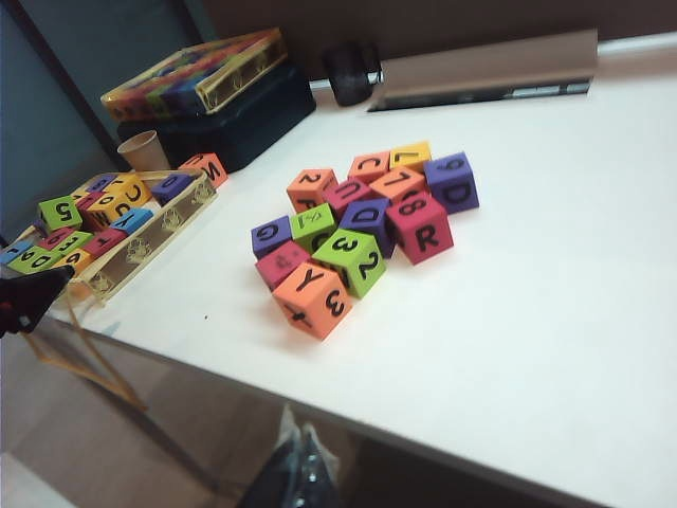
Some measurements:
I want to know how far the tray at (148, 239) is from the surface at (365, 235). Roughly is fine. Spell it out.
thirty-eight centimetres
I want to know how far the surface at (88, 394) is from the surface at (376, 491). Roughly is fine. Spell it out.
one hundred eleven centimetres
I want to know how far the surface at (49, 149) is from the surface at (125, 66). Roughly is fine. Spell it out.
seventy centimetres
I want to know how far the surface at (473, 166) is from the surface at (127, 311). Roughly is fine. Spell it out.
forty-nine centimetres
By how much does the camera's distance to the surface at (49, 149) exceed its distance to the surface at (473, 166)? Roughly is fine. Spell it out.
two hundred thirty centimetres
Compare the depth of the surface at (88, 394) and the tray at (148, 239). Which is farther?
the surface at (88, 394)
